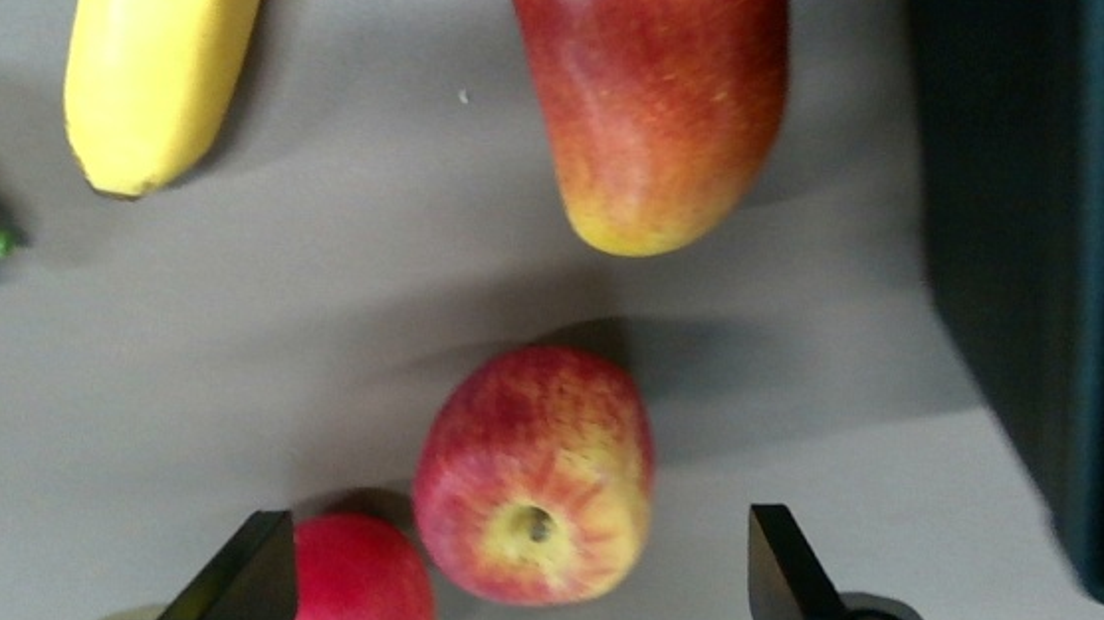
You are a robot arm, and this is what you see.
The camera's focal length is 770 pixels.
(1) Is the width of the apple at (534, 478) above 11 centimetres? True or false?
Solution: false
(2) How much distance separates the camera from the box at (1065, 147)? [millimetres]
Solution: 129
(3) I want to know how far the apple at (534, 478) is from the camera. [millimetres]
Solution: 201
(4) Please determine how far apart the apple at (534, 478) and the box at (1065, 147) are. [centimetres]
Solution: 14.2
